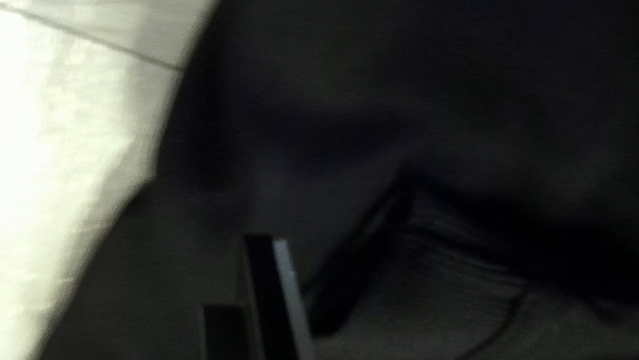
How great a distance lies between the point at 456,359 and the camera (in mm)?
192

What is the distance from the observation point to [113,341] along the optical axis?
19.2 centimetres

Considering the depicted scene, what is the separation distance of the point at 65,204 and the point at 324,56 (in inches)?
2.70

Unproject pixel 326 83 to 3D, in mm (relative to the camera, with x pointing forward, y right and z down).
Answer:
(166, 1, -18)

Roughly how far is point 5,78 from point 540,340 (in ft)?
0.428

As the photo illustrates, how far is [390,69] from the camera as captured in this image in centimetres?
16.6

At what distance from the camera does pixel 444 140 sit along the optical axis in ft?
0.564

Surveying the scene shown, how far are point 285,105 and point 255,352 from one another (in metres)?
0.069

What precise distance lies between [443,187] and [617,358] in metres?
0.058

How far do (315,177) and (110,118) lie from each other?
0.151 ft

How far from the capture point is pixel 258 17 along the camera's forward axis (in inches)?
6.34

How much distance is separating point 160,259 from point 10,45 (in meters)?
0.056

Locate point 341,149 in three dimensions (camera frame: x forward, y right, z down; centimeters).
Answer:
(17.1, 0.4, -0.6)

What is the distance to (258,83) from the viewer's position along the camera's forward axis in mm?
165

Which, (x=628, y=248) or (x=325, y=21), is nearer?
(x=325, y=21)

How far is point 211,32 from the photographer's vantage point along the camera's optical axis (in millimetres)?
162

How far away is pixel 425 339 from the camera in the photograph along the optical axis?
189mm

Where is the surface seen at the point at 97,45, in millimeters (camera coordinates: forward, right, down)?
(169, -46, -28)

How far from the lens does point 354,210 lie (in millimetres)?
176
